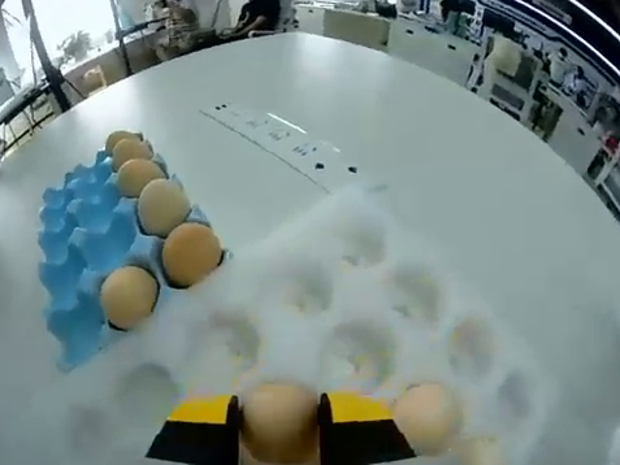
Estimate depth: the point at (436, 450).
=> Roughly 0.088 m from the viewpoint.
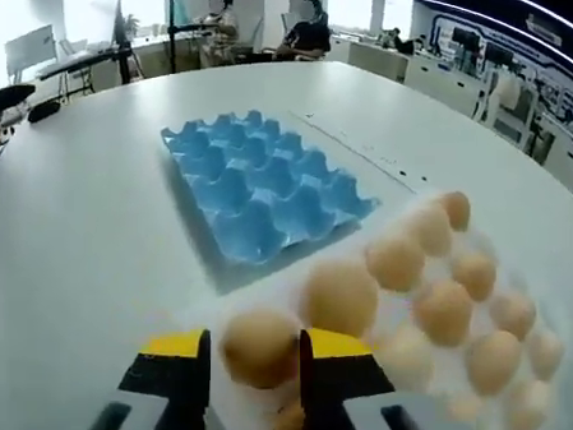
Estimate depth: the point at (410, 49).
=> Roughly 2.315 m from the viewpoint.
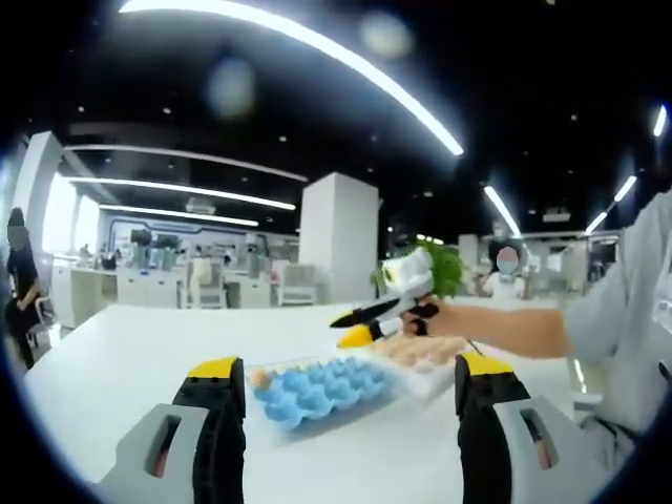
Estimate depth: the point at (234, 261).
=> Roughly 5.262 m from the viewpoint.
